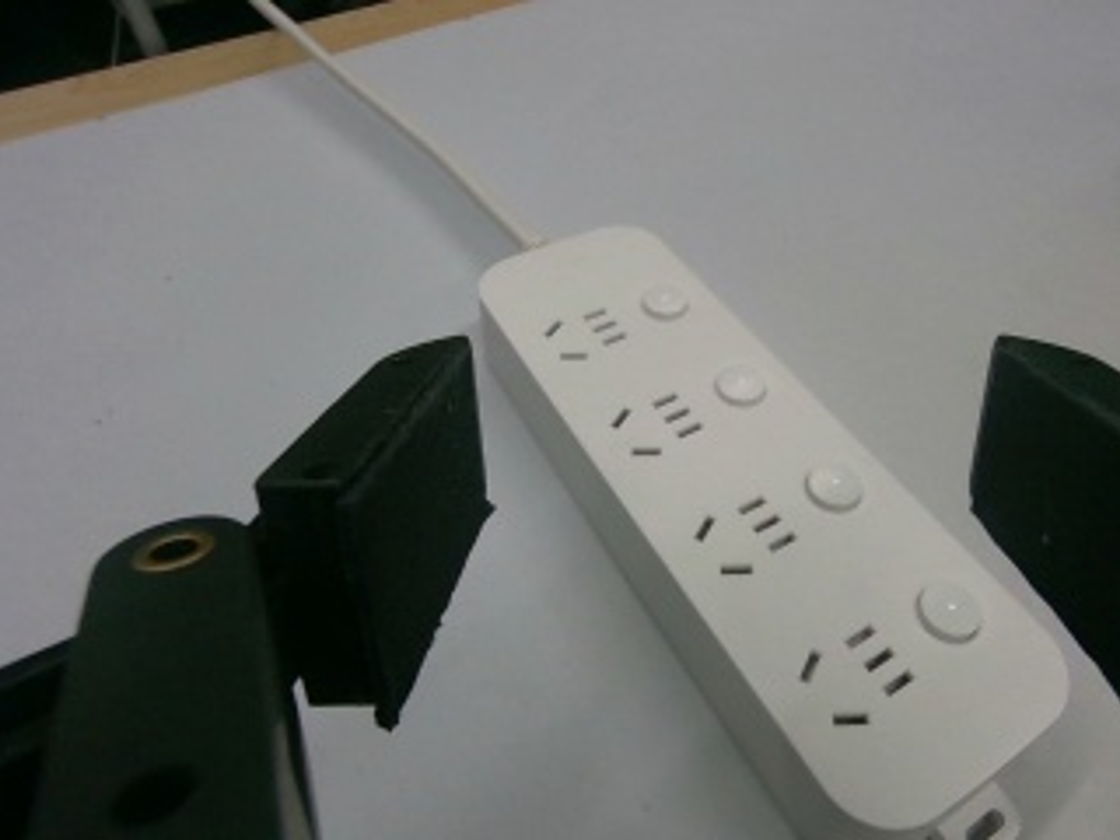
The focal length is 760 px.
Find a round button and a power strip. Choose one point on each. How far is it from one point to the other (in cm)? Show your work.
Round button: at (950, 614), depth ≈ 17.3 cm
Power strip: at (880, 673), depth ≈ 16.5 cm
Difference in the image plane ≈ 2.1 cm
Depth difference = 17.3 − 16.5 = 0.8 cm
Straight-line distance = √(difference in the image plane² + depth difference²) = √(2.1² + 0.8²) = 2.2 cm
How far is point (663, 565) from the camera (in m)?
0.183
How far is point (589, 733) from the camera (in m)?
0.183
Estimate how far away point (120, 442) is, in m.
0.235
